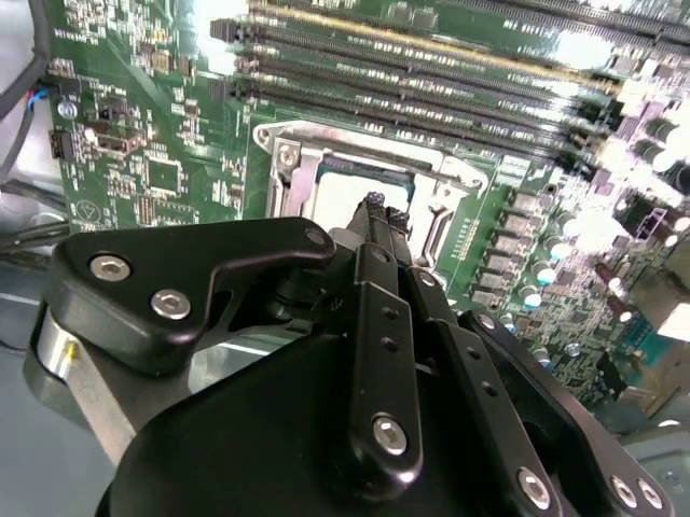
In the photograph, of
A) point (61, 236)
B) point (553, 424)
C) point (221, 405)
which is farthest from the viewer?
point (61, 236)

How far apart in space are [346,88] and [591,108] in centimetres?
9.4

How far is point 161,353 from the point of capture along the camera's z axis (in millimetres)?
68

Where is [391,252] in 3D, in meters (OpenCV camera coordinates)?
(0.015, -0.001, 0.131)

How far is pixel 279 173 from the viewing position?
18.8 centimetres

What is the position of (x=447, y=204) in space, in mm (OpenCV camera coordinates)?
(46, -23, 188)

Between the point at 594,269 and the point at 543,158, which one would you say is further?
the point at 594,269

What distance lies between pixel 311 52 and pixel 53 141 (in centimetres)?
12.4

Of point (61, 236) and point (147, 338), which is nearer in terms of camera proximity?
point (147, 338)

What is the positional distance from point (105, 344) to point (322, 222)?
0.132 meters

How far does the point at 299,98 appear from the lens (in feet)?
0.564

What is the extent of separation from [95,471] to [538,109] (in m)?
0.228

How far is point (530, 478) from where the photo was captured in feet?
0.214

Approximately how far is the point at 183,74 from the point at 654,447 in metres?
0.257

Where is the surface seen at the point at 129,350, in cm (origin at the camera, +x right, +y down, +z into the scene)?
(-3.4, 1.5, 6.8)

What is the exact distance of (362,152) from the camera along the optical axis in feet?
0.593

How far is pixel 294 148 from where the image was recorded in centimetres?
18.1

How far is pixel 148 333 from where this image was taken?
66 mm

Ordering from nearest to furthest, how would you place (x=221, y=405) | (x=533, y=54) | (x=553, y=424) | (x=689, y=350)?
(x=221, y=405) < (x=553, y=424) < (x=533, y=54) < (x=689, y=350)

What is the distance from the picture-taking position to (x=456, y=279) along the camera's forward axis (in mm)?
212

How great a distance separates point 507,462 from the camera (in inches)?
2.60

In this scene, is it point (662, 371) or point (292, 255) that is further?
point (662, 371)
